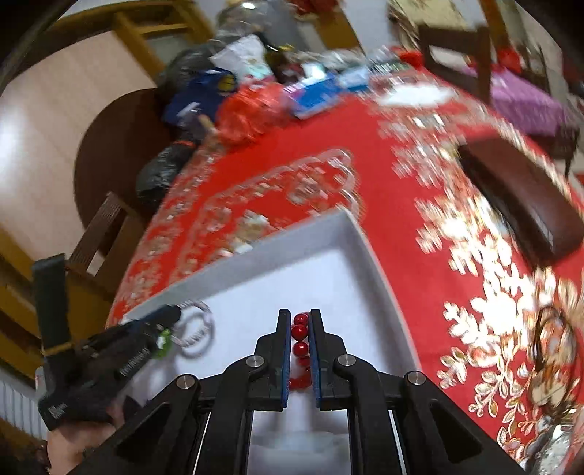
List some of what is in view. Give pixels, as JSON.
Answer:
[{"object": "red bead bracelet", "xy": [300, 330]}, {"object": "dark flat case", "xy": [522, 204]}]

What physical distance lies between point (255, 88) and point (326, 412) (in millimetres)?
671

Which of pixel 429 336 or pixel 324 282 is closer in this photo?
pixel 429 336

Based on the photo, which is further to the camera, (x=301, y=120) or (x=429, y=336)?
(x=301, y=120)

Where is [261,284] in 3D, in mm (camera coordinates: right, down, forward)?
(-29, 44, 210)

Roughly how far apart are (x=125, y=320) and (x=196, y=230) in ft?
0.617

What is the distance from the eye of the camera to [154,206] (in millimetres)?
773

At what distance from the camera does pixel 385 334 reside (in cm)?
13.0

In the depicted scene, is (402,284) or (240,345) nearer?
(402,284)

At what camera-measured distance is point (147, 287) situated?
0.335 meters

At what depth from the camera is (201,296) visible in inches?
9.14

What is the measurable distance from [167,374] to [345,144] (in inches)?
15.18

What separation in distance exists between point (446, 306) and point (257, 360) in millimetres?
128

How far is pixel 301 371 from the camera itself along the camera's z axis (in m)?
0.137

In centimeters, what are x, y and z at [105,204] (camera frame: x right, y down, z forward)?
(-77.7, -16.0, 69.7)

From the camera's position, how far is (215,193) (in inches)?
16.37

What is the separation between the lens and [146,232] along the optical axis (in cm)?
52.7

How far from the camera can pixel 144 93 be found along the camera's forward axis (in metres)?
0.972
